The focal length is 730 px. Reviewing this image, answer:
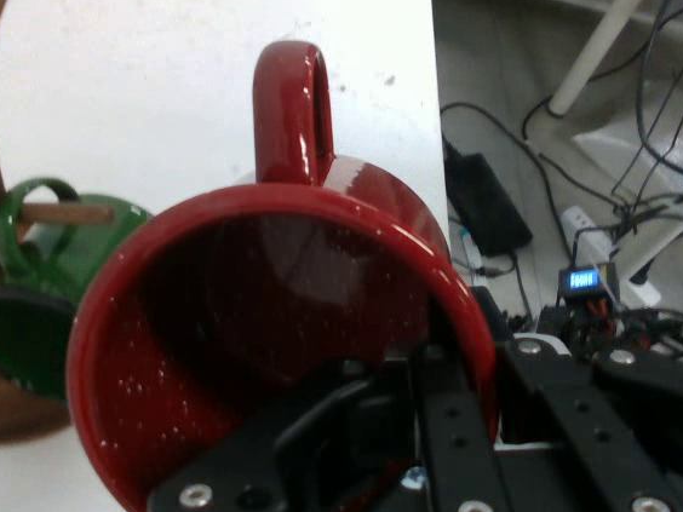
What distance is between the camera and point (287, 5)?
2.110 ft

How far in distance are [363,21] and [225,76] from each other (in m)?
0.149

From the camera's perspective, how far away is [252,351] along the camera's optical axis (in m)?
0.227

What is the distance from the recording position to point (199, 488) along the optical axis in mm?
113

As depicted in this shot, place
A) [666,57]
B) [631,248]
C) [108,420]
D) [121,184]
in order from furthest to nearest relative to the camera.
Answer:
[666,57] > [631,248] > [121,184] > [108,420]

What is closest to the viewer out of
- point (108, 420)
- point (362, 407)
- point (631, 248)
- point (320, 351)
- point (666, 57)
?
point (362, 407)

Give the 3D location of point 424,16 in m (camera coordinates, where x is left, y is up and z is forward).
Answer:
(-0.077, 0.222, 0.678)

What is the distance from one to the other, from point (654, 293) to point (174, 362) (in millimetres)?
1230

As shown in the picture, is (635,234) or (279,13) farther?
(635,234)

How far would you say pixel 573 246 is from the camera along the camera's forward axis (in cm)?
128.0

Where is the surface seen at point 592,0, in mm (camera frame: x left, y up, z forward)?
(-467, 476, 1366)

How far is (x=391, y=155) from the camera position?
58.2 cm

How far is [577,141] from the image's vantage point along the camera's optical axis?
139.5 centimetres

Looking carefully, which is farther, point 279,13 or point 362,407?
point 279,13

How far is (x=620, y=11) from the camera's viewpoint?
4.162ft

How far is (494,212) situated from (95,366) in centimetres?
113.7

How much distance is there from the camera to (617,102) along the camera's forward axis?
1.529 m

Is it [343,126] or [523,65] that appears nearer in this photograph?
[343,126]

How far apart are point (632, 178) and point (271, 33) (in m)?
0.974

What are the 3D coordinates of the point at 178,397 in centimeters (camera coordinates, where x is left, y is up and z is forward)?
(4.4, -3.9, 20.1)

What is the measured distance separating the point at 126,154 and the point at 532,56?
1.209m

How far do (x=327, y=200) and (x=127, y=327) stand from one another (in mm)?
70

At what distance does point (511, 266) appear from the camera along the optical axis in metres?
1.224
